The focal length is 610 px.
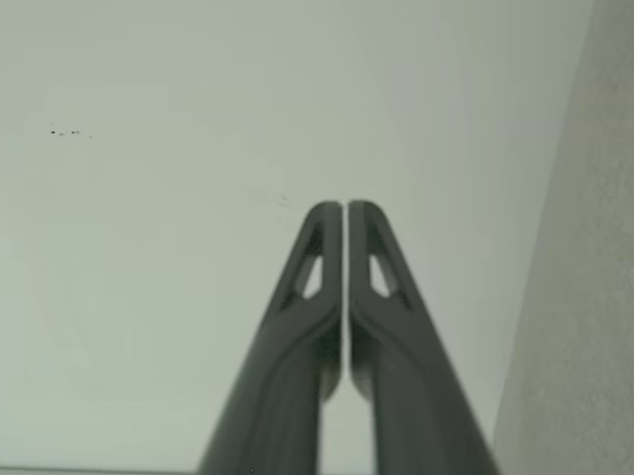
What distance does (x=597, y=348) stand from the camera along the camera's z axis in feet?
1.026

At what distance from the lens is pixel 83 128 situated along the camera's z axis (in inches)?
20.89

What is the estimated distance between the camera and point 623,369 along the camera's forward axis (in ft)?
0.928

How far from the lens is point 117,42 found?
486 mm

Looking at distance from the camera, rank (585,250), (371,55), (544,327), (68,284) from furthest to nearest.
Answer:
1. (68,284)
2. (371,55)
3. (544,327)
4. (585,250)

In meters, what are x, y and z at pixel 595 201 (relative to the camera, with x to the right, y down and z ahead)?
(0.146, -0.019, 0.309)

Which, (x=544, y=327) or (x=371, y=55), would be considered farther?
(x=371, y=55)

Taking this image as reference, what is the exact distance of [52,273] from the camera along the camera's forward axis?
0.624 m

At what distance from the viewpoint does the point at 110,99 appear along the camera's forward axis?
514mm

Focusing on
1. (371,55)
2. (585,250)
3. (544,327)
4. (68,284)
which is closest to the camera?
(585,250)

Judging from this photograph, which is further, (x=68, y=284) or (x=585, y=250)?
(x=68, y=284)

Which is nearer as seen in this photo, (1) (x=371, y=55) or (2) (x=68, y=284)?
(1) (x=371, y=55)

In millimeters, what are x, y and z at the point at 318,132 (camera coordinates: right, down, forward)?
(1, -96, 534)

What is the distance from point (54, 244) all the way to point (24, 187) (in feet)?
0.214

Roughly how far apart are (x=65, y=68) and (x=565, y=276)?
42.3 cm

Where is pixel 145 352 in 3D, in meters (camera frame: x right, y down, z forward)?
(-0.193, 0.129, 0.696)

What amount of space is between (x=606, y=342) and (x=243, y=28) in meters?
0.352

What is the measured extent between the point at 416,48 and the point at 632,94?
0.255 meters

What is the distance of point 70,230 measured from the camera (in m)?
0.590

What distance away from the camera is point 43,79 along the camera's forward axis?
50.6 centimetres

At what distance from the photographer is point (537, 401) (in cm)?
41.6

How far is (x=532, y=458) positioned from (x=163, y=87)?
0.407 meters

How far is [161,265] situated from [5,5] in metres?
0.274
